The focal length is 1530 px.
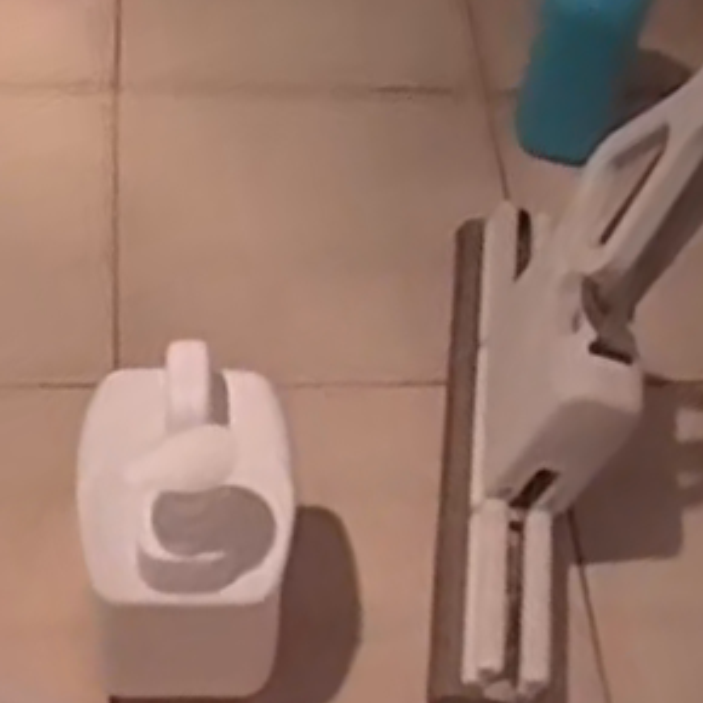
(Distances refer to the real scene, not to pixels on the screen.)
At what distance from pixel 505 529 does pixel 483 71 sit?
508 mm

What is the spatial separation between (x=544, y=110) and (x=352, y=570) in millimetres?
405

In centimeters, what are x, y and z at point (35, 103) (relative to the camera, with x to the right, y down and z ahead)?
(-24.7, -19.4, 119.8)

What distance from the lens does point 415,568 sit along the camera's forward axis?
37.48 inches

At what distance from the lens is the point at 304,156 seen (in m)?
1.174

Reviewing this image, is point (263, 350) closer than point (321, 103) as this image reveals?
Yes

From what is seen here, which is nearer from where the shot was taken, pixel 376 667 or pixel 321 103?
pixel 376 667

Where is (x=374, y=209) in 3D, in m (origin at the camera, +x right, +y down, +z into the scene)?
(0.017, -0.105, 1.147)

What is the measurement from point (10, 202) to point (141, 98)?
13.6 centimetres

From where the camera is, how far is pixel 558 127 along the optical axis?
1.153 m

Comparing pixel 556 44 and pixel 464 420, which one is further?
pixel 556 44

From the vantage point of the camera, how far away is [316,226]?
3.702 feet

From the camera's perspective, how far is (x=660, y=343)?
1.110 metres

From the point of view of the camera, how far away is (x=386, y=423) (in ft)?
3.375

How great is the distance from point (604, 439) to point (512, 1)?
57.7 cm

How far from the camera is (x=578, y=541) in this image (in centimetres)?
101.5

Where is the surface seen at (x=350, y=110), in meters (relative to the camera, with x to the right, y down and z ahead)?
(-0.001, -0.190, 1.217)

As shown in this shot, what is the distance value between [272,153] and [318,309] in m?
0.157

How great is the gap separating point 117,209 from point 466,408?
31.3cm

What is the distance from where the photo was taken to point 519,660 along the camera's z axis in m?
0.876

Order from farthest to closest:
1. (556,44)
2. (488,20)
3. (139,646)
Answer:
(488,20)
(556,44)
(139,646)

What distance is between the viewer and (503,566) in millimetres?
905

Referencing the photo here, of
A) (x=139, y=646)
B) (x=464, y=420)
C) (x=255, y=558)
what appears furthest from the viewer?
(x=464, y=420)
